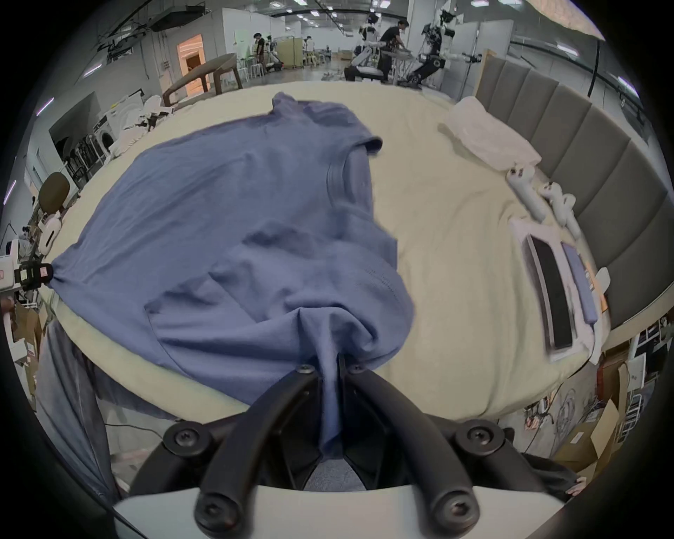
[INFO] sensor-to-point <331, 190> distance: 0.222 metres
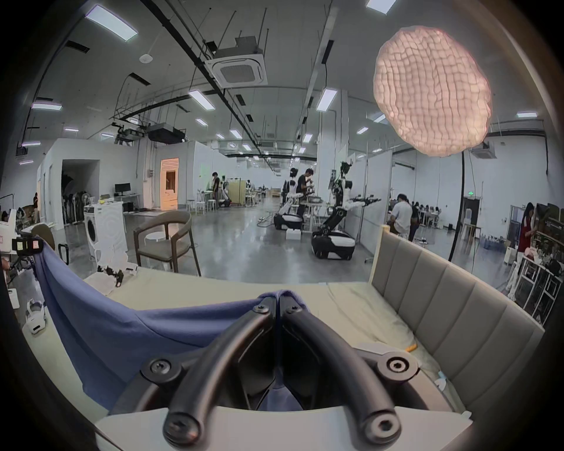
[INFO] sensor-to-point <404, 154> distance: 6.435 metres
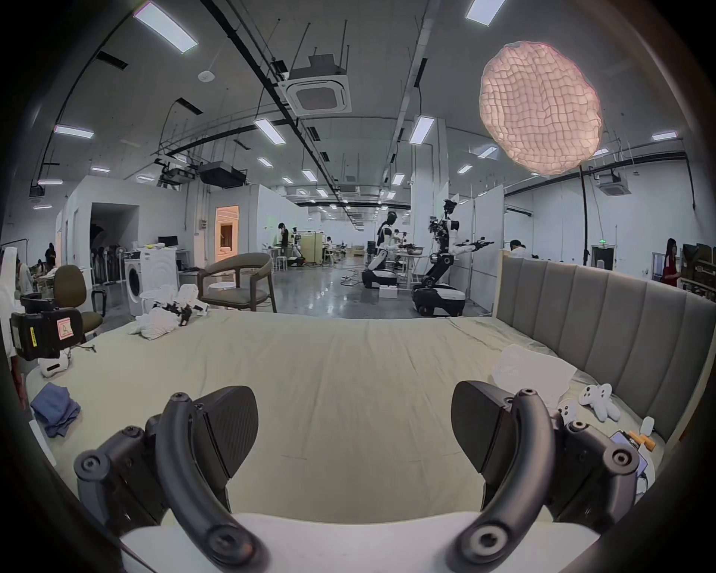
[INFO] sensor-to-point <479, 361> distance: 0.612 metres
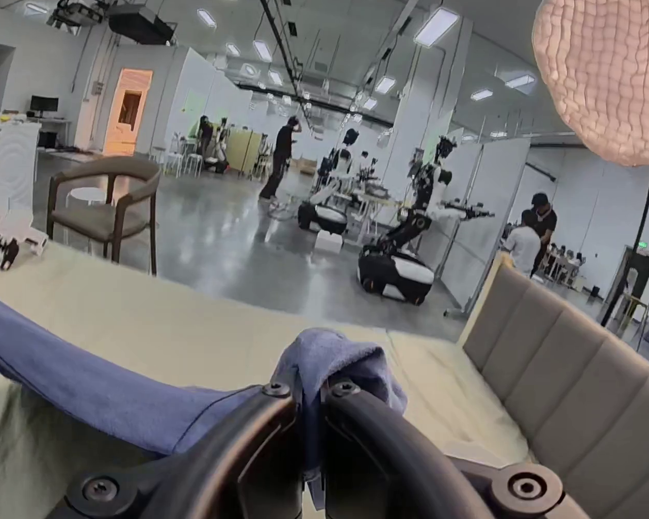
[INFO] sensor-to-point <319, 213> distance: 3.924 metres
